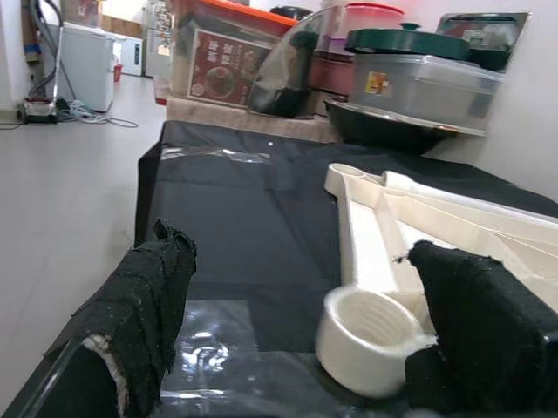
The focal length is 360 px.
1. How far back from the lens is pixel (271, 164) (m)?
roughly 0.587 metres
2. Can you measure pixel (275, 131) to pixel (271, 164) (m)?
roughly 0.573 metres
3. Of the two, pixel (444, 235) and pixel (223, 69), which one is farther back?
pixel (223, 69)
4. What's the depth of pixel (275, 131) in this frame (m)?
roughly 1.133 metres
